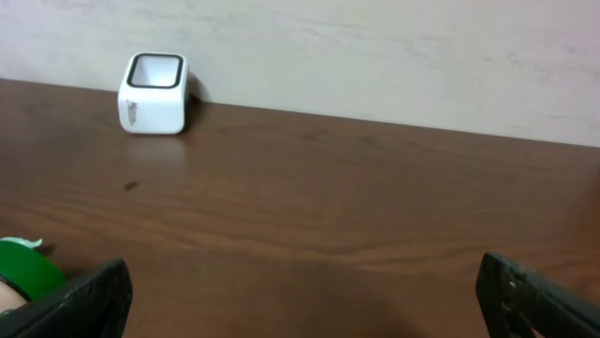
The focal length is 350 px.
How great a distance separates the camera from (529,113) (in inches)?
22.24

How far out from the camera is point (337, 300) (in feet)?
0.950

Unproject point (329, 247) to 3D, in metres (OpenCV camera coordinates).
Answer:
(0.029, 0.077, 0.339)

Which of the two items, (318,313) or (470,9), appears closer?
(318,313)

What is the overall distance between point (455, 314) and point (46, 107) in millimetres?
614

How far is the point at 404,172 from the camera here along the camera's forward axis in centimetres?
47.0

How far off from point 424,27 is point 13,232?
55.8cm

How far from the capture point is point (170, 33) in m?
0.537

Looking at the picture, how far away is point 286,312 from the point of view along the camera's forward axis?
10.83 inches

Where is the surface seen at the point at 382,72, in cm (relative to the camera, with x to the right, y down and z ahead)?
(13.2, -15.5, 54.7)

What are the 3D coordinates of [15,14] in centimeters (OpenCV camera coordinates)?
(-45.6, -24.8, 53.8)

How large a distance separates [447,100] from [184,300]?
49.3 cm

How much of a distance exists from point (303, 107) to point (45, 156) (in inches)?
14.73

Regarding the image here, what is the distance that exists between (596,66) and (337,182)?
17.62 inches

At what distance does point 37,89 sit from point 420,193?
0.638 m

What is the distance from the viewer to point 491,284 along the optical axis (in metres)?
0.090

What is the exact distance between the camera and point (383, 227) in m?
0.371

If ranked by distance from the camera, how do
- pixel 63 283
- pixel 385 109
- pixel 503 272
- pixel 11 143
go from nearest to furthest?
pixel 503 272 < pixel 63 283 < pixel 11 143 < pixel 385 109

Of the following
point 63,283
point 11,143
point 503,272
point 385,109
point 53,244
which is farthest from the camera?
point 385,109

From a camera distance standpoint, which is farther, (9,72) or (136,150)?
(9,72)

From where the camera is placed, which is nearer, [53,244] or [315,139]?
[53,244]

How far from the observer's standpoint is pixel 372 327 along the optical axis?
0.890 ft

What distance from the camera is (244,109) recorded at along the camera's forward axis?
0.588 m
